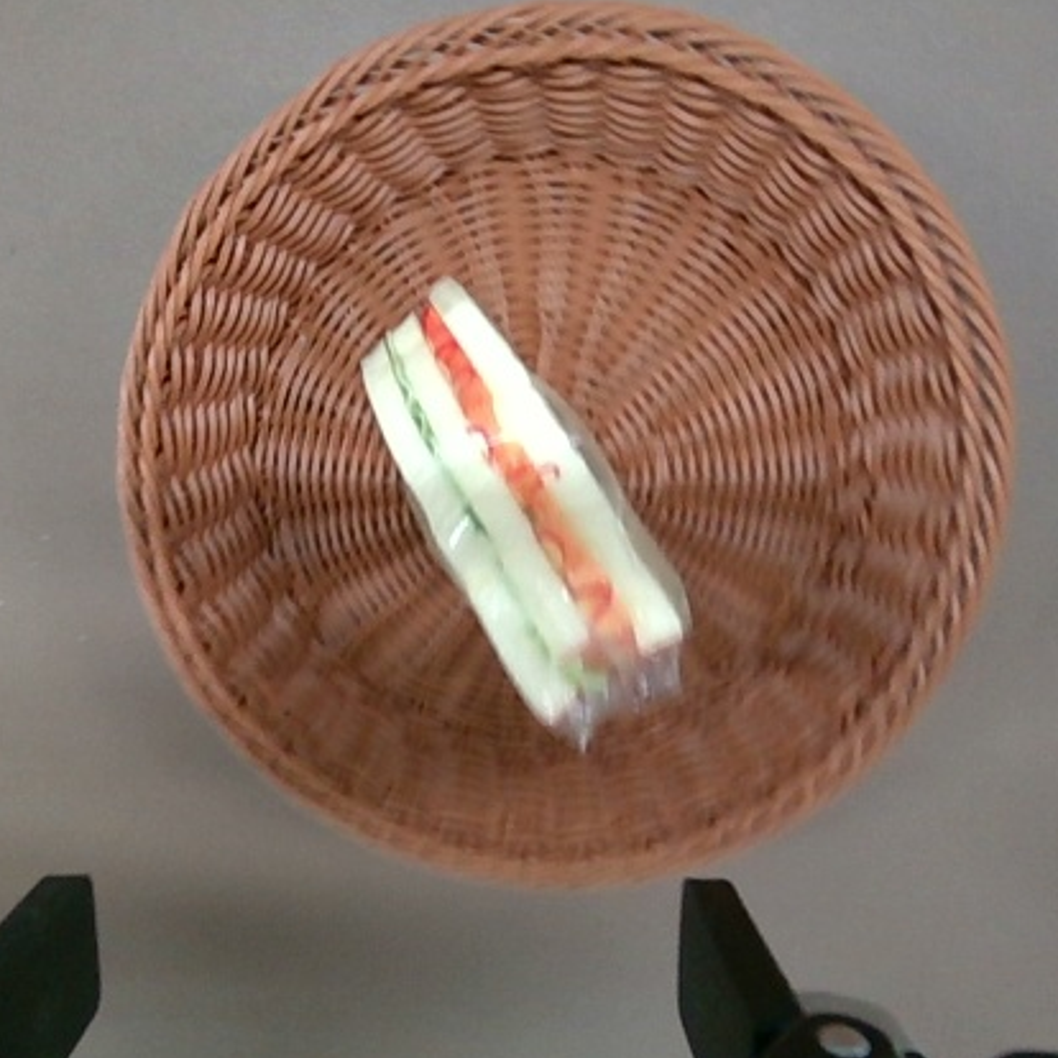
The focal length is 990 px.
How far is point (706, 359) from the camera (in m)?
0.35
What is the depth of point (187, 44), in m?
0.34
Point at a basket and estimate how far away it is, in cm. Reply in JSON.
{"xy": [259, 282], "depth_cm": 33.3}
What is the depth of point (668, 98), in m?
0.30
